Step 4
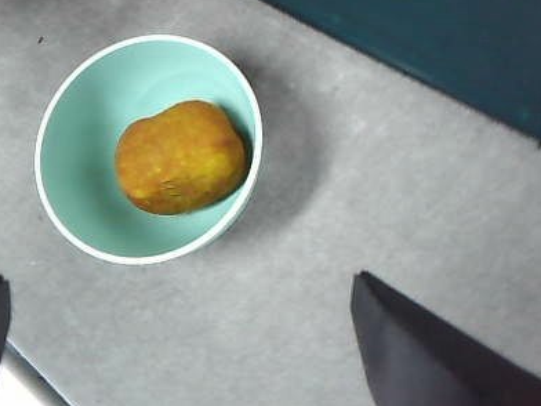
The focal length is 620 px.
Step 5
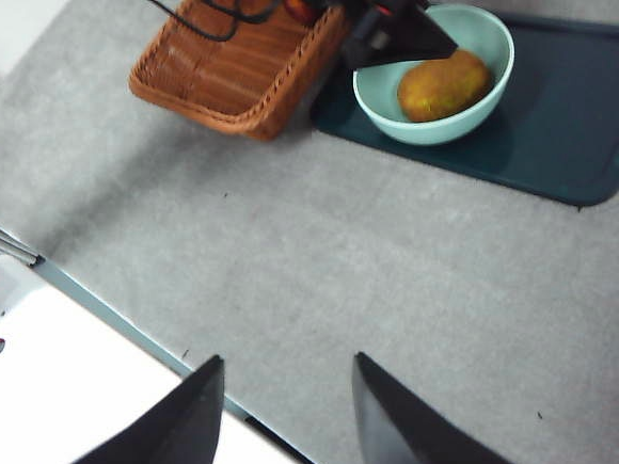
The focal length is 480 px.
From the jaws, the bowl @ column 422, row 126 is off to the right as seen in the photo.
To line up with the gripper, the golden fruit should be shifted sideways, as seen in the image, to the left.
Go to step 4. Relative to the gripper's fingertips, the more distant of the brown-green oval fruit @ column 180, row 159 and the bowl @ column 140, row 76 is the bowl.
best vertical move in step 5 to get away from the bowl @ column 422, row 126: down
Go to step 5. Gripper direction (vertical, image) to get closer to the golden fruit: up.
